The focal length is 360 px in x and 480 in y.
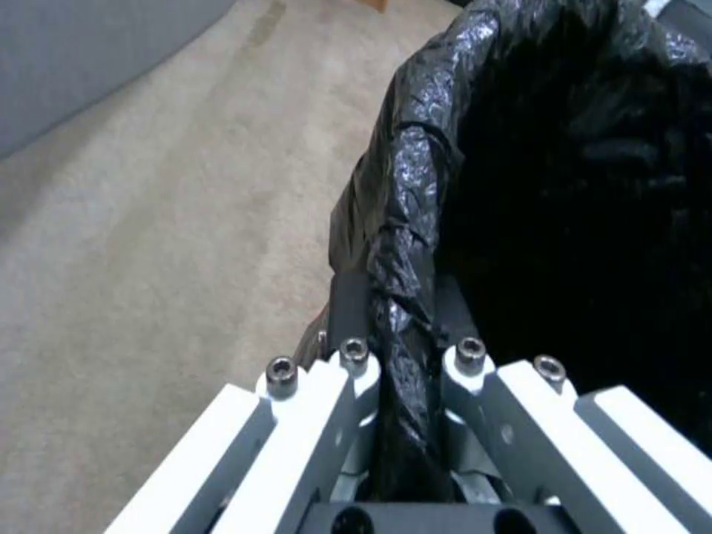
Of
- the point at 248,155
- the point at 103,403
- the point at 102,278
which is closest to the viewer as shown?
the point at 103,403

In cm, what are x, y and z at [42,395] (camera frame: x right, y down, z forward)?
(-33.6, 10.3, 38.0)

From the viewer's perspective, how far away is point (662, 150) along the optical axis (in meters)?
0.166

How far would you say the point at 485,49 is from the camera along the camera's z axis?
5.16 inches

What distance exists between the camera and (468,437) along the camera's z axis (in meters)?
0.088

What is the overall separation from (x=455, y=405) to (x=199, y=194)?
1.894ft

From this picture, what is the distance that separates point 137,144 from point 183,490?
66.2 cm

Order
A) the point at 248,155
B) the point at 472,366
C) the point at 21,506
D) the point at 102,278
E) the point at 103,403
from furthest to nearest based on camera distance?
the point at 248,155 > the point at 102,278 > the point at 103,403 > the point at 21,506 > the point at 472,366

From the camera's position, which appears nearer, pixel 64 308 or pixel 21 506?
pixel 21 506

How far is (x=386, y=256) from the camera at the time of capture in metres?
0.101

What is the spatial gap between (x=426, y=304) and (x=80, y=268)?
52.5 centimetres

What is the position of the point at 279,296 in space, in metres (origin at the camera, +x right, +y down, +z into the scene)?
(-0.114, 0.033, 0.524)

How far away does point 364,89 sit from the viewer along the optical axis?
0.904 metres

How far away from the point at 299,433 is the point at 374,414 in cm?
2.6

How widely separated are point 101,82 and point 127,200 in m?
0.203

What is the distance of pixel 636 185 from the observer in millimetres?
177

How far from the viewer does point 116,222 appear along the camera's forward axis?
512 mm

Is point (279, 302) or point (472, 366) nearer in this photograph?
point (472, 366)

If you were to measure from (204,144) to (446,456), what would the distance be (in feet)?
2.161

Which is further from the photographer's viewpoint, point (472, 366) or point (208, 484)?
point (472, 366)

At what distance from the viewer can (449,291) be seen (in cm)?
11.3

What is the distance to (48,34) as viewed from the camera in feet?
1.673

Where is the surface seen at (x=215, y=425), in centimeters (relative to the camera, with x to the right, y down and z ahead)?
(-2.9, 2.4, 7.3)
